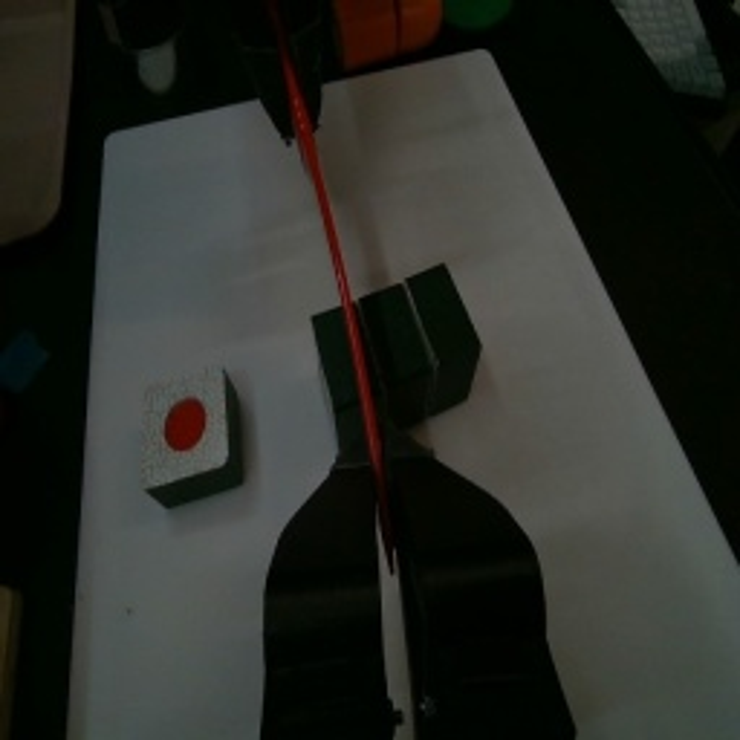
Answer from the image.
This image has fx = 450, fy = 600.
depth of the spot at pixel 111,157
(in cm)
30.0 centimetres
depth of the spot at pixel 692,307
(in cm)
23.4 centimetres
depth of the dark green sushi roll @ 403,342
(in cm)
18.1 centimetres
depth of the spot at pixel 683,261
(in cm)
24.6 centimetres
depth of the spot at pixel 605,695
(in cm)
16.3 centimetres
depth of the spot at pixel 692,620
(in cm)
17.2 centimetres
